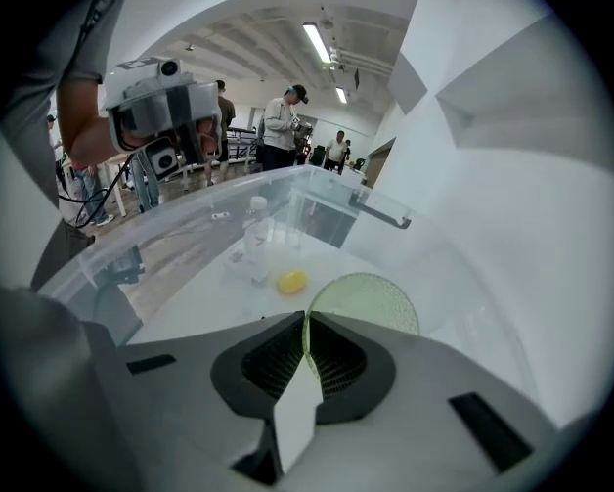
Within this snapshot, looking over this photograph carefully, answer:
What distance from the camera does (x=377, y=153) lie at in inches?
88.34

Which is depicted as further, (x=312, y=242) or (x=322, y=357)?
(x=312, y=242)

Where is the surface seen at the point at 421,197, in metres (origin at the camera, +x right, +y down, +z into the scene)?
(0.432, -0.183, 0.455)

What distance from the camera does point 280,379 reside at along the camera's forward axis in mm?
74

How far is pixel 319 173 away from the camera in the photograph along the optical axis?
13.17 inches

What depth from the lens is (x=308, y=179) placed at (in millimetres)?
344

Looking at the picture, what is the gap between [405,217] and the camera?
1.111 feet

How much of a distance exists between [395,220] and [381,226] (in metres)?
0.043

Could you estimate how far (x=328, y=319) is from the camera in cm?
9.4

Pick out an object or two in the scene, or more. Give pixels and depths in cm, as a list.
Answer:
- green cup (369,300): 12.1 cm

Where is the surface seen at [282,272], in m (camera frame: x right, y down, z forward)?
(-0.076, 0.080, 0.440)

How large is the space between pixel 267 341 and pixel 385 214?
1.286ft

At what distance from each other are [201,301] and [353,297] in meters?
0.347

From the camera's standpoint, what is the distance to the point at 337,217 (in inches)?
16.43

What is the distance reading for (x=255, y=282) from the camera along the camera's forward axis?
38.5 centimetres

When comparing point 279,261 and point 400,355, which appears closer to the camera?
point 400,355

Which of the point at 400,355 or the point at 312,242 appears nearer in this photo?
the point at 400,355

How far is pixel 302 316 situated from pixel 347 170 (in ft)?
5.495
